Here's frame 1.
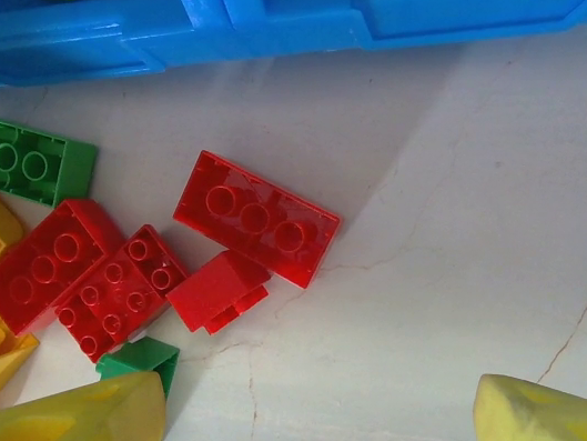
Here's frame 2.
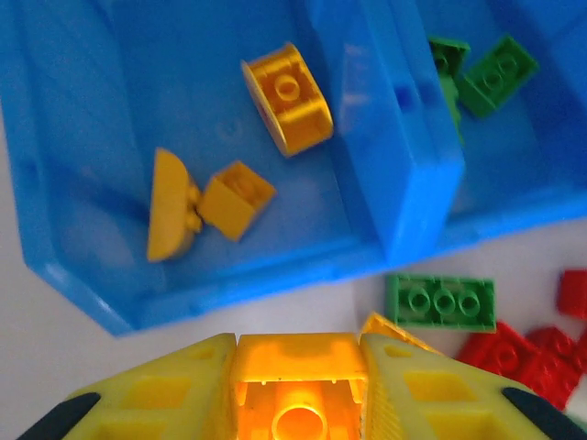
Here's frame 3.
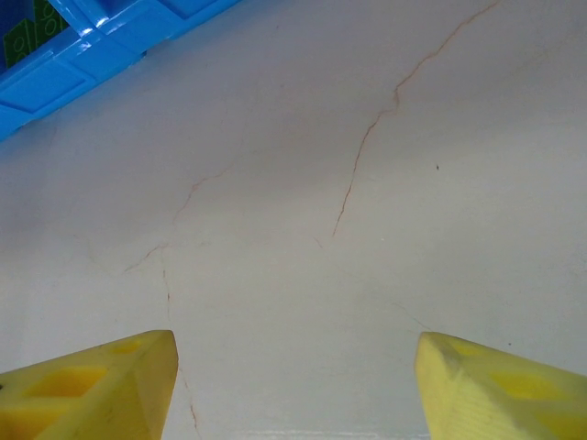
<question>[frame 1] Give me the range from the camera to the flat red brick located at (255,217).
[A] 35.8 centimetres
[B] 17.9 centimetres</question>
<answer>[B]</answer>
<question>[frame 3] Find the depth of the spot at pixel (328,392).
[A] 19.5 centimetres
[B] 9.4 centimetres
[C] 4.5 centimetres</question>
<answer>[A]</answer>
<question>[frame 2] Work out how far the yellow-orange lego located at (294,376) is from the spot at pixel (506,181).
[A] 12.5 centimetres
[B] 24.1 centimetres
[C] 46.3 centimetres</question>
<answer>[B]</answer>
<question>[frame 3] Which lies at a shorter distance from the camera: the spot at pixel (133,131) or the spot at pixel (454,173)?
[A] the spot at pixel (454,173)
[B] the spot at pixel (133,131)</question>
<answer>[A]</answer>
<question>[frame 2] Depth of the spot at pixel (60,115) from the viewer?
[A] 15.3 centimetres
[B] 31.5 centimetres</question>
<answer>[A]</answer>
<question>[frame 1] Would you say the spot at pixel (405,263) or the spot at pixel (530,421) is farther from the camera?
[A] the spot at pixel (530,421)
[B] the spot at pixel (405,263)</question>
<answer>[B]</answer>
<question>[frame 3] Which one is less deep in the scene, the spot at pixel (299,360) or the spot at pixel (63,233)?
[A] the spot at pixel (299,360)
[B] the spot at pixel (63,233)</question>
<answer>[A]</answer>
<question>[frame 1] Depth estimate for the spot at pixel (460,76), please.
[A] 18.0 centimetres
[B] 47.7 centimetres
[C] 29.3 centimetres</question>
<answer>[A]</answer>
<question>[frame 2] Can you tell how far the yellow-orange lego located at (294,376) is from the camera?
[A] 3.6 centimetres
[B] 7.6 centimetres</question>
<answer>[B]</answer>
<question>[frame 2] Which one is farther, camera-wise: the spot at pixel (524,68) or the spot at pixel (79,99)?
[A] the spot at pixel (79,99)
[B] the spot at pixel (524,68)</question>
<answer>[B]</answer>
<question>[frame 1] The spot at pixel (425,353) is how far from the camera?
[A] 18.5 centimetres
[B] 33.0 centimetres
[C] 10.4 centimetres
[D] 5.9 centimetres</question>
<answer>[A]</answer>
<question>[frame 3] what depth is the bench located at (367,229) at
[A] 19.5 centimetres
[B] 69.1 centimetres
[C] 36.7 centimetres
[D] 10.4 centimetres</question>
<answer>[A]</answer>
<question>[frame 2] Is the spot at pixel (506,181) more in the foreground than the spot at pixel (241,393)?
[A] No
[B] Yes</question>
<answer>[A]</answer>
